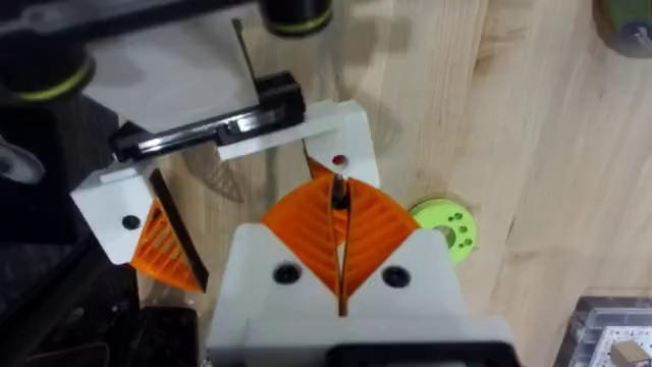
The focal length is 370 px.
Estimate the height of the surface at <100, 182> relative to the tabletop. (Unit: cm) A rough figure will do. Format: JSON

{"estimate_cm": 19}

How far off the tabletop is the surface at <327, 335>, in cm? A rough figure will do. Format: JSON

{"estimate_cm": 32}

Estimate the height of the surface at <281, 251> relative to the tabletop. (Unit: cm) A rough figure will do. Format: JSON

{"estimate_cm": 28}

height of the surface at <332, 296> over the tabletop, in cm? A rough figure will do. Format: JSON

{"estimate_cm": 30}

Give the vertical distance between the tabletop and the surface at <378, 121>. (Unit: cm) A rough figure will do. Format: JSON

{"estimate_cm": 0}

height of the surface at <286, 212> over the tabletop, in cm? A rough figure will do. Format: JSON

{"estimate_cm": 26}

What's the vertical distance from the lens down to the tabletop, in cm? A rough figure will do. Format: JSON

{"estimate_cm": 39}

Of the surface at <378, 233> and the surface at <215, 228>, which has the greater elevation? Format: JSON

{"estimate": "surface at <378, 233>"}

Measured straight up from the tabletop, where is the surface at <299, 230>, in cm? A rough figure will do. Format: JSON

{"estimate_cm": 27}

